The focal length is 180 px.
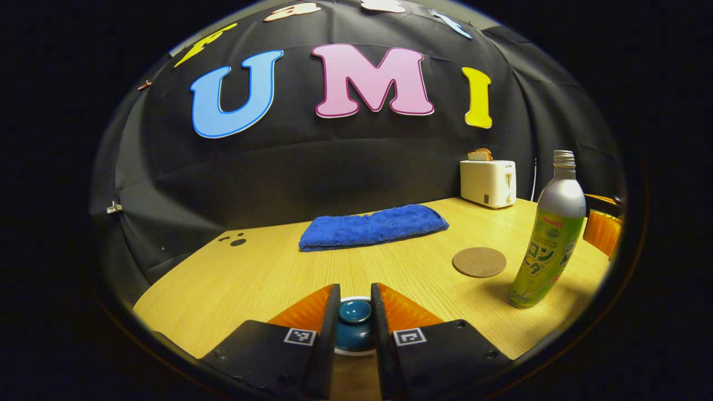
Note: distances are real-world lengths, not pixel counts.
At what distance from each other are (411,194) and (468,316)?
1.672 ft

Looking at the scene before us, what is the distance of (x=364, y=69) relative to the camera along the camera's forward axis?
1.293ft

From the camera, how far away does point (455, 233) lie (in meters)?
0.377

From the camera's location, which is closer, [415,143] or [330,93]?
[330,93]

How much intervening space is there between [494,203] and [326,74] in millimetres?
681

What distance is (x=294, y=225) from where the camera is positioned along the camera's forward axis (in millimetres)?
572

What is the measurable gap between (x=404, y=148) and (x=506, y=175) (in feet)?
1.159

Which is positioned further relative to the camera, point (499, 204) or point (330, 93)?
point (499, 204)

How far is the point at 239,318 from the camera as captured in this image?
0.506 ft

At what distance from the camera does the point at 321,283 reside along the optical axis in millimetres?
259

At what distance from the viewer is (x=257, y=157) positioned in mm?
449

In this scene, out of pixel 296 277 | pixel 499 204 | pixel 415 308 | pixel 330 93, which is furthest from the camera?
pixel 499 204

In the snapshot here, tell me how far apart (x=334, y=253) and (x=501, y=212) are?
51.8cm

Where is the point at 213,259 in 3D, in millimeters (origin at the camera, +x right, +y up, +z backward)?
(-390, -165, -336)

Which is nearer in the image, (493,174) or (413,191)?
(493,174)

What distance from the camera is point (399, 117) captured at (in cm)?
48.7

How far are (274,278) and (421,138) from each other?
58.7 cm

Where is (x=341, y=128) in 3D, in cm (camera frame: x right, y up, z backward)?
(-5.4, 24.5, -47.1)

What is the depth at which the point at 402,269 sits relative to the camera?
0.907ft

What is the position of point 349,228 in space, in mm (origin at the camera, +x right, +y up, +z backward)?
(-27, -67, -447)

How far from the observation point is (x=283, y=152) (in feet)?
1.519

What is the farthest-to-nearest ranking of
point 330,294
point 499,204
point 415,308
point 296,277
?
point 499,204
point 296,277
point 330,294
point 415,308

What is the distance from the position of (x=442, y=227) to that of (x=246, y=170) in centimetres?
57.0
